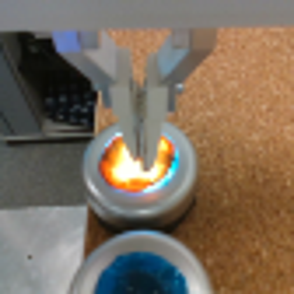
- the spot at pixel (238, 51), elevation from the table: 0 inches
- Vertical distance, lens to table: 8 inches
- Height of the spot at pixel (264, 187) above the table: 0 inches
